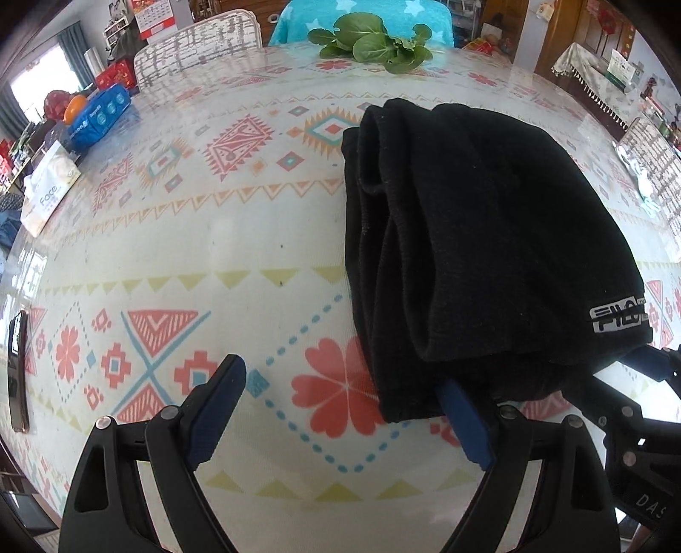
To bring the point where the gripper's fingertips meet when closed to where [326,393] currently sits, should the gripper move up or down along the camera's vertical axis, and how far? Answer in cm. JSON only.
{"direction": "down", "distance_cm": 1.9}

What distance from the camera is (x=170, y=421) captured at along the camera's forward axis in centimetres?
6.2

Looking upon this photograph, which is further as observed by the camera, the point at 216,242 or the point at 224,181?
the point at 224,181

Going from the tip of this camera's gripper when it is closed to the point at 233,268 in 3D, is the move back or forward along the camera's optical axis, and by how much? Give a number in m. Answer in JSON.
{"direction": "forward", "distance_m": 0.022}

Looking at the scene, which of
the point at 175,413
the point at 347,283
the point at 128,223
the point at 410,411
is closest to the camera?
the point at 175,413

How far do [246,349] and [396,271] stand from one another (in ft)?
0.290

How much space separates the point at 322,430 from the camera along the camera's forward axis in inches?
4.49

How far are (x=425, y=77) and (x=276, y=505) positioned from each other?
1.540 feet

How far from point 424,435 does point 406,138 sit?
14.0 cm

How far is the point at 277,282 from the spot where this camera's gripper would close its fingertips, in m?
0.053

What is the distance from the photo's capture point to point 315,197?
172mm

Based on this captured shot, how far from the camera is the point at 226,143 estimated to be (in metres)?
0.209

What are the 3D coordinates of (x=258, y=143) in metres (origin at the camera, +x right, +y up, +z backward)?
(-0.073, 0.129, -0.205)

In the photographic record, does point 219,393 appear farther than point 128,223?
No

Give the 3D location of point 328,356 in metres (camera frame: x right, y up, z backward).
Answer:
(-0.005, -0.036, -0.129)

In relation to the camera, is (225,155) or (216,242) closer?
(216,242)

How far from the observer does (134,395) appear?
119 millimetres

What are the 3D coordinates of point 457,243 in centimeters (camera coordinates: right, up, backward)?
(3.9, 1.4, -8.0)

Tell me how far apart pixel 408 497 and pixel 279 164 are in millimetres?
238

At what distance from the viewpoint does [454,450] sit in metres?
0.105

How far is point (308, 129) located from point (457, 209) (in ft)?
0.608

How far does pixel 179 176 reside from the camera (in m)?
0.196

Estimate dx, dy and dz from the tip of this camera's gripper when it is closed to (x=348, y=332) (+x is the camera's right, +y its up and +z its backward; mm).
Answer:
(5, 10, -4)

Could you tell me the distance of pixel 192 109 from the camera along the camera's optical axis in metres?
0.262

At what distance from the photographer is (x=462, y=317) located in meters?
0.075

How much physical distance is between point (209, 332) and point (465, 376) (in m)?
0.133

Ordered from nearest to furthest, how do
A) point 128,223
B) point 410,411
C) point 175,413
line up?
point 175,413, point 410,411, point 128,223
